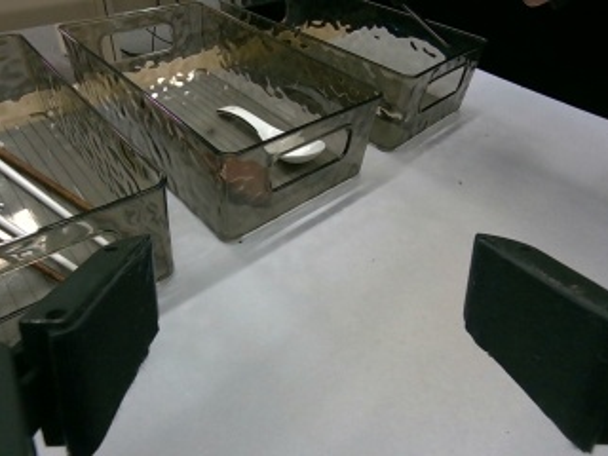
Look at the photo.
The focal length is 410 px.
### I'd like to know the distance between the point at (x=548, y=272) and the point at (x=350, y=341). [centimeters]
They're about 18.2 centimeters apart.

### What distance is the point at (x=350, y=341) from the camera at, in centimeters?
It's roughly 24.9 centimeters from the lens.

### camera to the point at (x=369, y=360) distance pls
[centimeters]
24.1 centimeters.

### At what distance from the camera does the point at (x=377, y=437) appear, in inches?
Looks like 8.3 inches.

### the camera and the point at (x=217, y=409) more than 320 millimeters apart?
no

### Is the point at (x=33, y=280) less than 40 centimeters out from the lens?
yes

